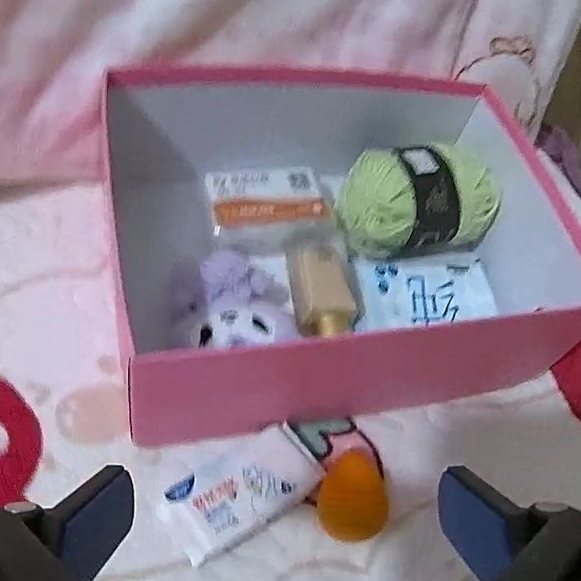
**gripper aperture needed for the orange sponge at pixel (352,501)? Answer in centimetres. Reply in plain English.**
A grasp on the orange sponge at pixel (352,501) requires a jaw opening of about 3.9 cm.

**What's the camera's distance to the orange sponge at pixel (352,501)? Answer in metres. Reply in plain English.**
The distance from the camera to the orange sponge at pixel (352,501) is 0.324 m.

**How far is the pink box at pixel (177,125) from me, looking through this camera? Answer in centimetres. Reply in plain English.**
The pink box at pixel (177,125) sits 37.9 cm from the camera.

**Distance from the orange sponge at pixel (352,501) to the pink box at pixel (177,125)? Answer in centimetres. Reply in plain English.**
The pink box at pixel (177,125) and the orange sponge at pixel (352,501) are 26.1 cm apart.

